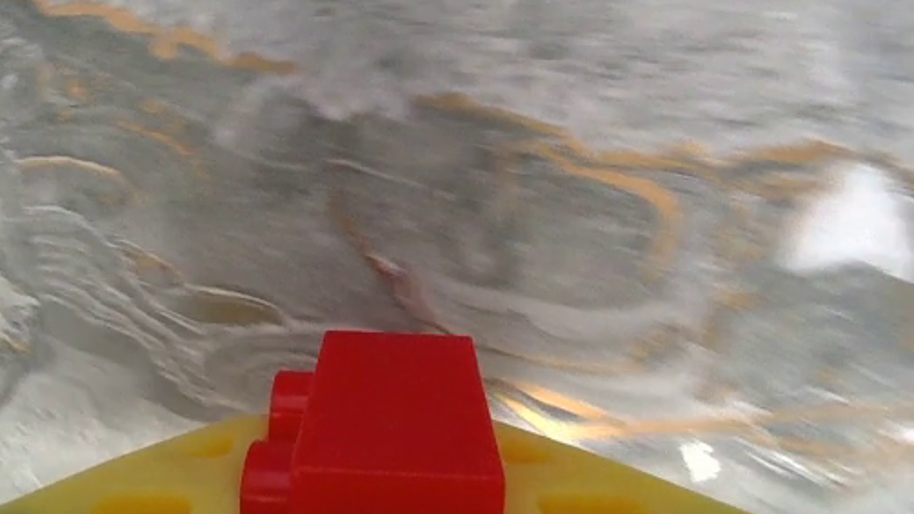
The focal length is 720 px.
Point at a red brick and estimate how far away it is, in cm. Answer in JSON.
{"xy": [393, 482], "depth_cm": 6.3}
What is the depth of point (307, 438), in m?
0.068
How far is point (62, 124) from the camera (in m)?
0.099
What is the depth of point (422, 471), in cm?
6.4
